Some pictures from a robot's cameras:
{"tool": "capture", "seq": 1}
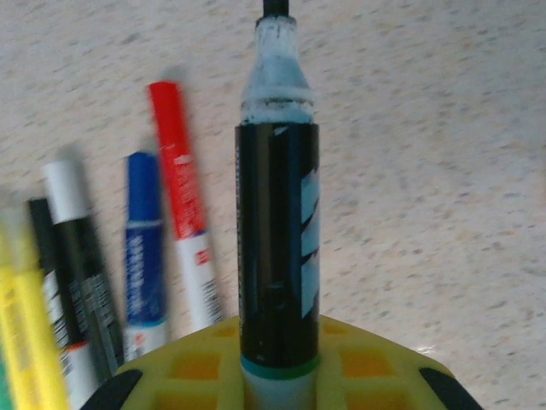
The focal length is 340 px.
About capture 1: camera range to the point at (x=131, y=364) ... 2.6 inches
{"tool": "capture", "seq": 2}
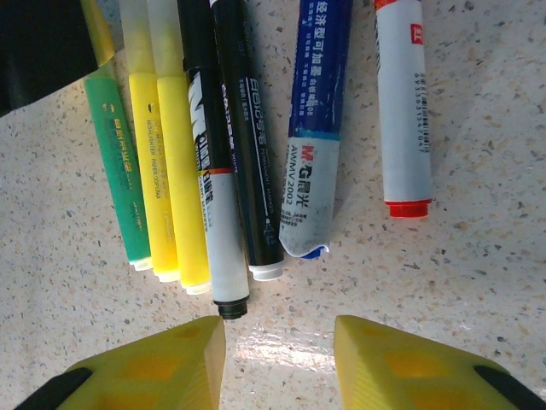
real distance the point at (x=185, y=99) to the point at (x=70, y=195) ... 4.2 inches
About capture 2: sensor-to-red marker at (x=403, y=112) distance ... 4.3 inches
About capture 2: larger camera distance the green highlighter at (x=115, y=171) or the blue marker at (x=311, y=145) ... the green highlighter
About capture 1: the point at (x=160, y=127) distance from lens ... 6.3 inches
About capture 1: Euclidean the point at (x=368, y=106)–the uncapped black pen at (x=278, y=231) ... 4.7 inches
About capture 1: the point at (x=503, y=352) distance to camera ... 6.1 inches
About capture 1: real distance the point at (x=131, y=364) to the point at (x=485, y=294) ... 6.1 inches
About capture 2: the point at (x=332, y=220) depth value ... 5.4 inches
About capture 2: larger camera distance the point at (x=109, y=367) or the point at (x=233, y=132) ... the point at (x=233, y=132)
